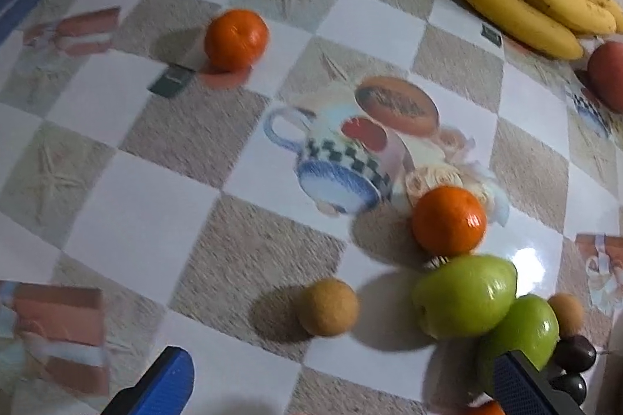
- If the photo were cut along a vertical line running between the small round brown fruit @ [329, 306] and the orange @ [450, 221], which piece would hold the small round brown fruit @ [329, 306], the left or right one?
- left
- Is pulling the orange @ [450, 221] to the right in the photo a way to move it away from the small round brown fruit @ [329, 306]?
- yes
